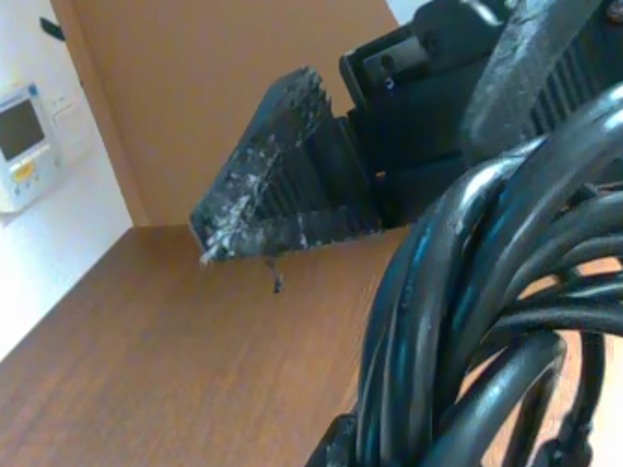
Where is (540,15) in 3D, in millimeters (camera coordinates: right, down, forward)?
(49, -46, 122)

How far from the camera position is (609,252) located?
0.279ft

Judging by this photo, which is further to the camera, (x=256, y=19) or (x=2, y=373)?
(x=256, y=19)

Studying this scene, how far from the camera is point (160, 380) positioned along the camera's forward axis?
0.651 m

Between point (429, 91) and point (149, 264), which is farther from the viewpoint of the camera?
point (149, 264)

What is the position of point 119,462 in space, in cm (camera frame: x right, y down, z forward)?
(-16.6, 20.3, 56.1)

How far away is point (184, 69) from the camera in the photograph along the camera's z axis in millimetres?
885

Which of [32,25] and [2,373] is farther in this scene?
[32,25]

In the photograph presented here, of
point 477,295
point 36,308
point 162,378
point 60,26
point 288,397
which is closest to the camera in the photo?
point 477,295

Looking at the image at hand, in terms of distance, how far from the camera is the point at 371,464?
71 mm

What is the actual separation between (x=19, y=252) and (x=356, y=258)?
406mm

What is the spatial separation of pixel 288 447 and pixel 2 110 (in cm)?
51.7

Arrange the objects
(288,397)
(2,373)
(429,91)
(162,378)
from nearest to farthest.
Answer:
(429,91)
(288,397)
(162,378)
(2,373)

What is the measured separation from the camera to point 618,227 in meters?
0.085

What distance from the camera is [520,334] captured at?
3.02 inches

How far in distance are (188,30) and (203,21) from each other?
2.6 cm

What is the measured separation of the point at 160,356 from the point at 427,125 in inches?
21.59

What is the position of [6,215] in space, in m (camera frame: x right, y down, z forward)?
(-0.351, -0.020, 0.765)

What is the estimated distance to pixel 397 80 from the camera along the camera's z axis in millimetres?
217

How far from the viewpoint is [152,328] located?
2.438ft

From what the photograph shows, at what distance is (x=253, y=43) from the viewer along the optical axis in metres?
0.843

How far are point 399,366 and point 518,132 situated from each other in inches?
2.55
